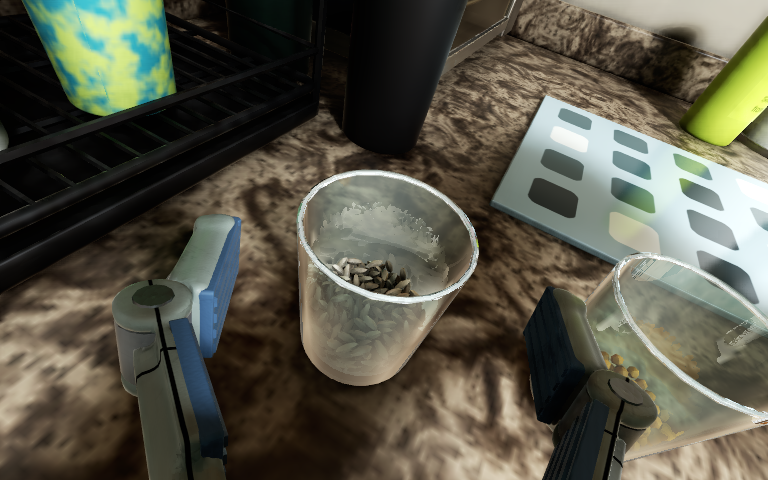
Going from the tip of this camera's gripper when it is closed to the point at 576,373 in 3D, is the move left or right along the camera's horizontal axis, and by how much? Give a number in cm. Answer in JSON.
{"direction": "right", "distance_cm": 4.7}

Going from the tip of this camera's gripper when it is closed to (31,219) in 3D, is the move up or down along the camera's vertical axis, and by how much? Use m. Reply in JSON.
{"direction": "up", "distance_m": 0.025}

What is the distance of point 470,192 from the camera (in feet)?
1.012

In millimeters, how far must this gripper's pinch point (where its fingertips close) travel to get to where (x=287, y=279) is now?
100

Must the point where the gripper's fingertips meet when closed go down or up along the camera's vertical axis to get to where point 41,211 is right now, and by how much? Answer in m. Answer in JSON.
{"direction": "up", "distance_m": 0.029}

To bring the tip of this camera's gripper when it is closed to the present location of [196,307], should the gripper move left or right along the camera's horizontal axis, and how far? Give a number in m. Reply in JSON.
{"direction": "left", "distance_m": 0.047}

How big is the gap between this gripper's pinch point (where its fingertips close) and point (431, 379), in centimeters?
8.3

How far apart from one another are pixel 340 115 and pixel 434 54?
0.395 feet

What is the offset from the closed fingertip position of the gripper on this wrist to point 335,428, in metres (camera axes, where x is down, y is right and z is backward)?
(0.067, -0.024, -0.033)

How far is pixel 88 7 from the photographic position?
0.582 ft

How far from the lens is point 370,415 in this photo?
166mm

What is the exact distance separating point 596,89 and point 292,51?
50.2 cm

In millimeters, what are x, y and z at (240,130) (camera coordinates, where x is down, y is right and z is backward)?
(-89, -117, -296)

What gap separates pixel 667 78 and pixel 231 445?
2.758 ft

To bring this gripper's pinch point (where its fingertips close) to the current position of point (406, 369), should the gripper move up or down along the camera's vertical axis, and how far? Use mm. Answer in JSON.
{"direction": "down", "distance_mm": 50}

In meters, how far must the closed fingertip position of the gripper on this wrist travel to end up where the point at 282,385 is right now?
0.082

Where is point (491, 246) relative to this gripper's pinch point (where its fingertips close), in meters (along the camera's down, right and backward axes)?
(-0.011, 0.076, -0.139)

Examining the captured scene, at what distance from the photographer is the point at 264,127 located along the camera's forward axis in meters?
0.279

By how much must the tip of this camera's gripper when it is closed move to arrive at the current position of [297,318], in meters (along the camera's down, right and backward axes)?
(0.026, -0.048, -0.066)

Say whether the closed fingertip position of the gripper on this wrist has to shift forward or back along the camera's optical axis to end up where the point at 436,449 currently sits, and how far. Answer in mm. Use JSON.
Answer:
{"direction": "forward", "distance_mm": 35}
